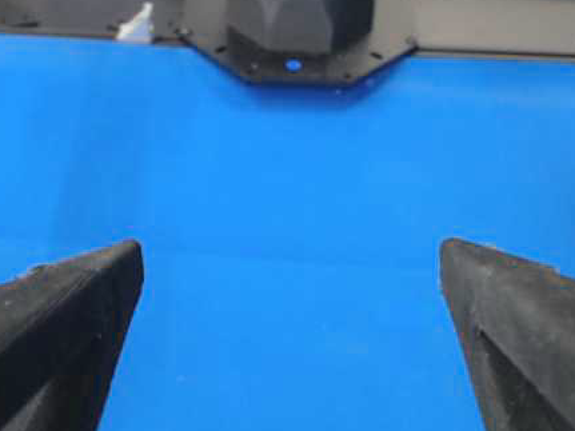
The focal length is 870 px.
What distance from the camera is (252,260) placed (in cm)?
57.1

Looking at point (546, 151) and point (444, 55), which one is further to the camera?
point (444, 55)

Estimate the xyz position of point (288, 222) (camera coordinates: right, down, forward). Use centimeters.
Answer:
(0.1, 0.5, 59.7)

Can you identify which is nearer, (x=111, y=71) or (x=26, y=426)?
(x=26, y=426)

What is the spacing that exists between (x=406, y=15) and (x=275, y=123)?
6.73 inches

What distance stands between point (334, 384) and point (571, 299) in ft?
1.332

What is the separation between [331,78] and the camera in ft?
2.255

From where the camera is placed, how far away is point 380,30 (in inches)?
28.84

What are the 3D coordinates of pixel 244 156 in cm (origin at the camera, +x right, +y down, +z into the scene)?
(-3.1, -4.3, 64.2)

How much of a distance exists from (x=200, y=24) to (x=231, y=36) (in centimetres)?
3.2

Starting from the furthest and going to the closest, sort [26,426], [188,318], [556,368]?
1. [188,318]
2. [26,426]
3. [556,368]

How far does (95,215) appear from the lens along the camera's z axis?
23.42 inches

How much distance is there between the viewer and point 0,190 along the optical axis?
0.608m

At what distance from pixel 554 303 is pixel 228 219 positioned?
492mm

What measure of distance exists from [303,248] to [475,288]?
0.449m

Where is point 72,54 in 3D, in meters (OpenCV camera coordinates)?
(-0.177, -0.133, 0.719)

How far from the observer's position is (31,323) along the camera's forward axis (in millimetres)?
107

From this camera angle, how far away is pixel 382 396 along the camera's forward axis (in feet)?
1.650

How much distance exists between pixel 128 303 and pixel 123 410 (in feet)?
1.171

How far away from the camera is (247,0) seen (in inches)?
27.48

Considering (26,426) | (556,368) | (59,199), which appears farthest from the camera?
(59,199)

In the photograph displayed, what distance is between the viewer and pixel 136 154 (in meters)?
0.638
